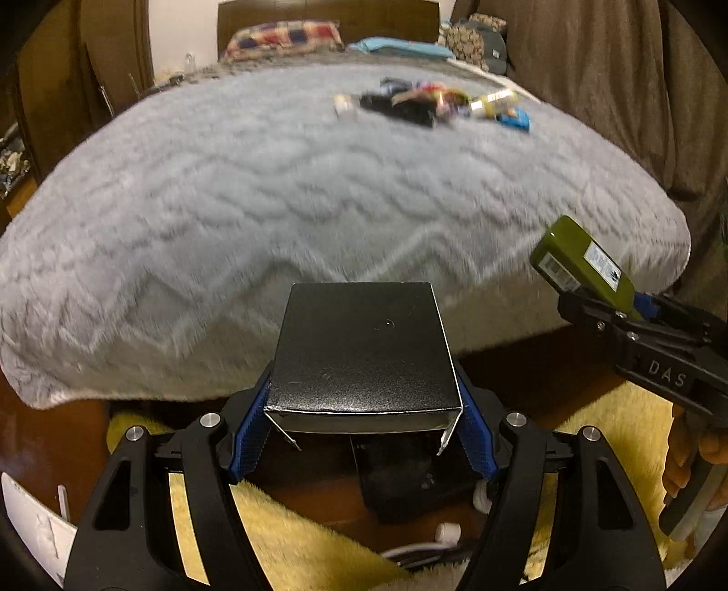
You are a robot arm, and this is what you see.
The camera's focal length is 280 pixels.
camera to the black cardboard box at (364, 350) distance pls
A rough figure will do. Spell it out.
Ten centimetres
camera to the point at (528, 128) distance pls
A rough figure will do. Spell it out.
Twenty-nine centimetres
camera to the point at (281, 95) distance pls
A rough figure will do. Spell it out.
Thirty-two centimetres
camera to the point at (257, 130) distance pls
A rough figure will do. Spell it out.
Twenty-two centimetres
